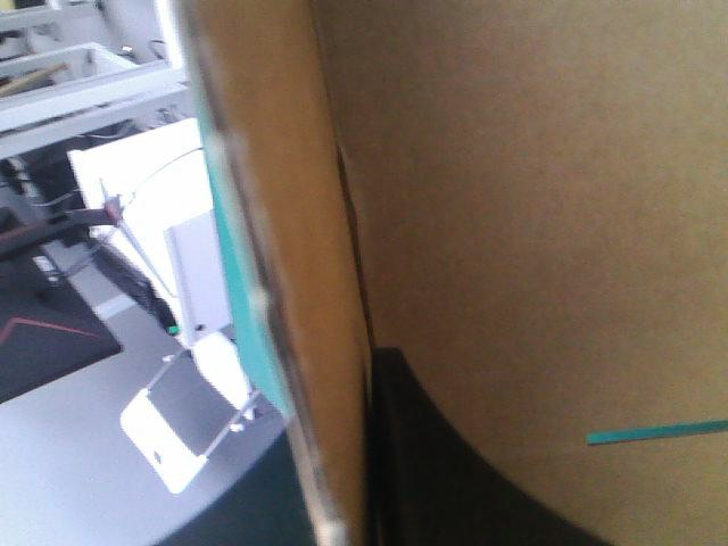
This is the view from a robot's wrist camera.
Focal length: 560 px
> What distance is the surface at (489, 499) from the camera at? Answer in a sentence.
That's 6.6cm.
> I want to know how far the surface at (229, 515) is from the camera. Tell me briefly.
6.4cm or so.
> is the camera less than 4.2cm away from the surface at (474, 488)
Reply YES or NO.
NO
> Estimate the distance from the camera to the surface at (296, 494). Answer in a sentence.
That's 6.9cm.
> Let me check the distance from the surface at (222, 528) to the surface at (489, 499). Tell me briefly.
About 3.0cm apart.
> How far off is the surface at (438, 489) from whoever took this picture? Answer in a sentence.
It's 6.9cm away.
> Now find how far the surface at (296, 494) is from the surface at (474, 488). Tell me briefly.
Around 2.2cm, point to point.
> Distance of the surface at (420, 462) from the lens? Answer in a sentence.
The surface at (420, 462) sits about 7.6cm away.
